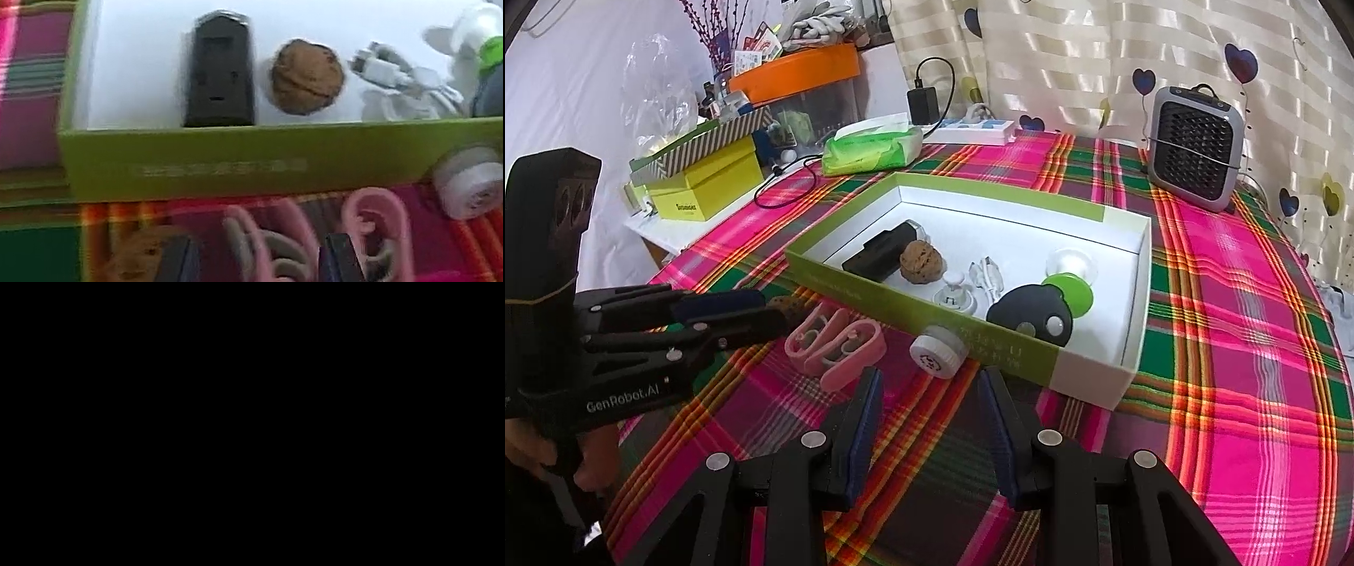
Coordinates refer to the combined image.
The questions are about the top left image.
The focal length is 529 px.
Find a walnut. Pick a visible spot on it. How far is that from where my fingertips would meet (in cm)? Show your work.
Where the fingertips would meet: pixel (256, 252), depth ≈ 13.1 cm
Walnut: pixel (308, 89), depth ≈ 20.3 cm
Forward = object depth - fingertip depth = 20.3 - 13.1 = 7.2 cm
Right of the fingertips ≈ 2.0 cm
Down from the fingertips ≈ -4.5 cm
Distance = sqrt(forward^2 + right^2 + down^2) = sqrt(7.2^2 + 2.0^2 + (-4.5)^2) = 8.7 cm
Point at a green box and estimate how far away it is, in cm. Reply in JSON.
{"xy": [327, 154], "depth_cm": 17.4}
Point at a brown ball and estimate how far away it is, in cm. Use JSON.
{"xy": [133, 259], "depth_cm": 14.1}
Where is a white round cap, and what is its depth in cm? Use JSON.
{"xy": [472, 191], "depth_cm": 17.4}
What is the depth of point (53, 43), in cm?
23.8
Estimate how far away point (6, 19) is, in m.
0.25
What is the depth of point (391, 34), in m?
0.27
